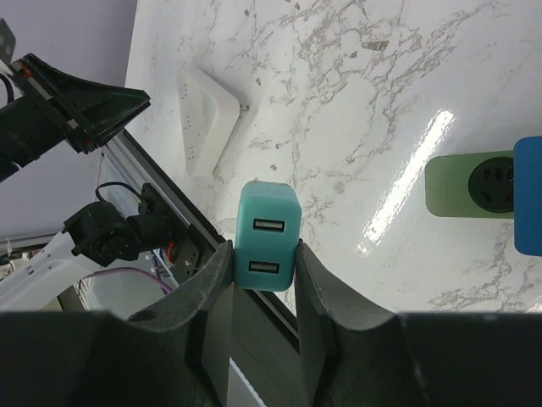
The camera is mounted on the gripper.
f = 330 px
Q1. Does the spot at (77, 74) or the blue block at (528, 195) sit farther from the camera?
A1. the spot at (77, 74)

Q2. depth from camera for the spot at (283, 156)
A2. 38.5 centimeters

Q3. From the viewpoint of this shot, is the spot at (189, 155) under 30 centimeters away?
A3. no

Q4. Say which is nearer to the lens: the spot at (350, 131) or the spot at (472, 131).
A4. the spot at (472, 131)

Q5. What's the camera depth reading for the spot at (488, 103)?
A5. 24.2 centimeters

